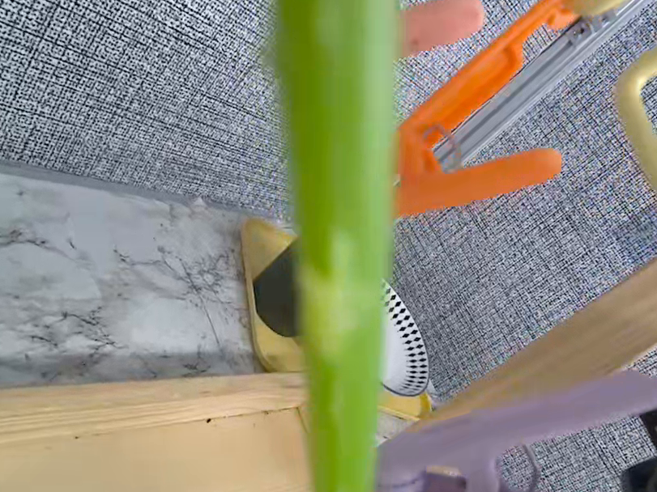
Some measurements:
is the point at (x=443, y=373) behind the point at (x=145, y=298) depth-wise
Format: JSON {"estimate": true}
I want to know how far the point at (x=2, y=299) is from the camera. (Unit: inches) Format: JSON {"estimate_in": 15.4}
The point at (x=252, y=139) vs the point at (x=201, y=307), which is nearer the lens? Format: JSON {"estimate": "point at (x=201, y=307)"}
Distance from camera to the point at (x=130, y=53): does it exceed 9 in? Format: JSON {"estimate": true}
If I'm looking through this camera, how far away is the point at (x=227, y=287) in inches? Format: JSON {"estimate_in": 22.9}
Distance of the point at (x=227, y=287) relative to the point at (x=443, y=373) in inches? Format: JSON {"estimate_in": 17.3}
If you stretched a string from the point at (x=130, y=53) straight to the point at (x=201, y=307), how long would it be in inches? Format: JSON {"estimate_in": 8.9}
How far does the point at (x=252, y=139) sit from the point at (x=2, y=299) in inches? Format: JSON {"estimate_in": 13.0}
